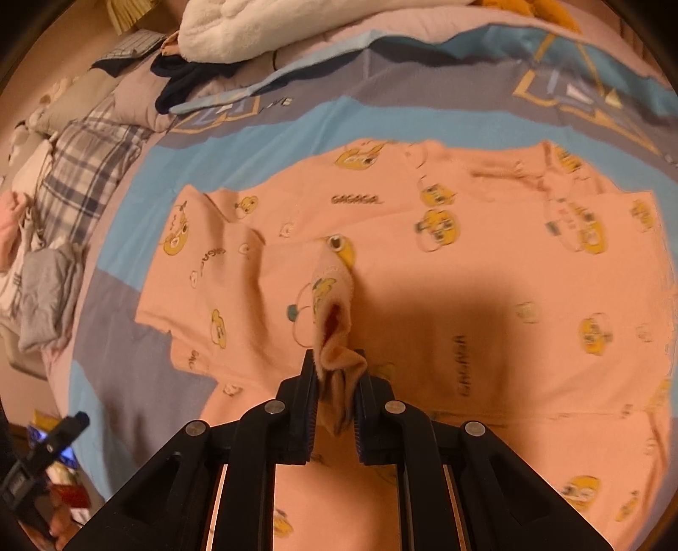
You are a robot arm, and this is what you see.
Tell me the distance between the camera and the peach garment located at <466, 296>. 12.8 centimeters, roughly.
Looking at this photo, what's the depth of the point at <388, 499>? 10.1 centimeters.
Need the camera-distance difference: the point at <202, 372> minus the point at <332, 388>. Just about 7.2 centimeters.
what is distance of the point at <352, 216> to the camera Close to 16.3 centimeters.
